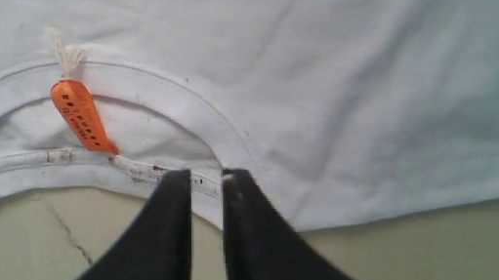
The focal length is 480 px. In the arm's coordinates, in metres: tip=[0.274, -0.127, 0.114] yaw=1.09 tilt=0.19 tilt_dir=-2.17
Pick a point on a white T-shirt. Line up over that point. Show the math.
White T-shirt: at (280, 41)
Spot straight below the gripper: (252, 60)
Error right in the picture ≈ 0.014 m
Error up in the picture ≈ 0.011 m
Picture right, in the arm's axes = (cos(yaw), sin(yaw)) = (cos(1.09), sin(1.09)) = (0.462, 0.887)
Picture up, in the arm's axes = (-sin(yaw), cos(yaw)) = (-0.887, 0.462)
Move = error right * picture right + error up * picture up = 0.014 * (0.462, 0.887) + 0.011 * (-0.887, 0.462) = (-0.003, 0.018) m
Goal = tip + move = (0.274, -0.127) + (-0.003, 0.018) = (0.271, -0.109) m
Distance to move = sqrt((-0.003)^2 + 0.018^2) = 0.018 m
Lined up before the move (within 0.02 m)? 0.018 < 0.02, so yes
